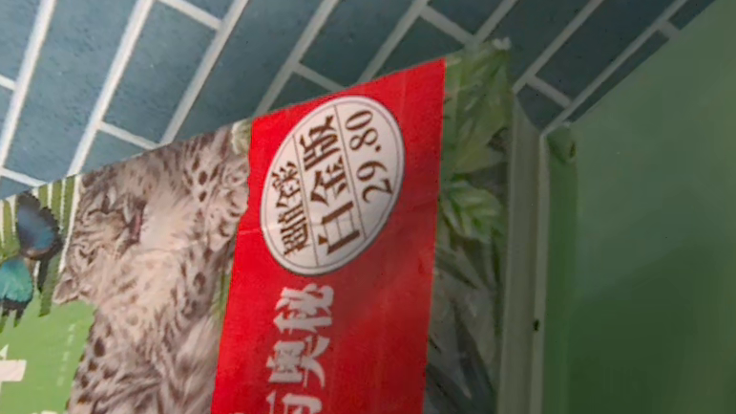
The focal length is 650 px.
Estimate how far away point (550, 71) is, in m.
0.38
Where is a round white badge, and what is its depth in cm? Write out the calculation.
Position in the image: (336, 169)
Edge pixels: (295, 271), (368, 98)
Apparent size = sqrt((368 - 295)^2 + (271 - 98)^2) = 188 px
True size: about 3.7 cm
Distance from the camera = focal length * true size / apparent size = 650 * 3.7 / 188 = 12.8 cm
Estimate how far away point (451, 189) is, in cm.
11.5
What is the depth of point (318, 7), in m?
0.34
